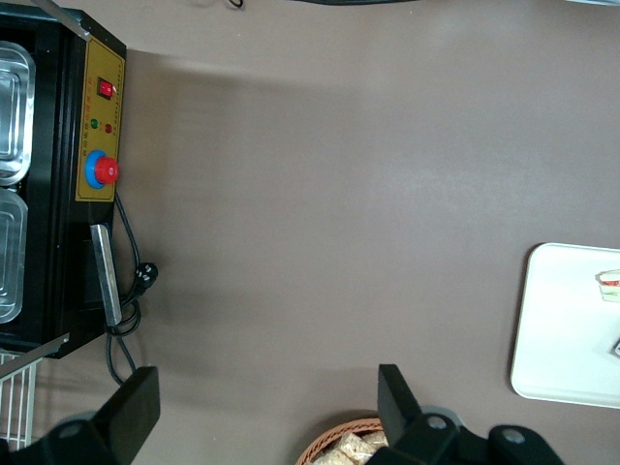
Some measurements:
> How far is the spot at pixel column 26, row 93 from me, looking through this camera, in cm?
44.1
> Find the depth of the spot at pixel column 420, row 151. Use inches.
22.5
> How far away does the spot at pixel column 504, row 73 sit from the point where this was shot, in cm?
56.0
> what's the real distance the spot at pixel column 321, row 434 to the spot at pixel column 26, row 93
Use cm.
62.4
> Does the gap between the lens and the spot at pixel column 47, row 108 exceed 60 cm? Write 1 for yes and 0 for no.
0
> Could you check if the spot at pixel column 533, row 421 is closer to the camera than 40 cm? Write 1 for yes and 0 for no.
0
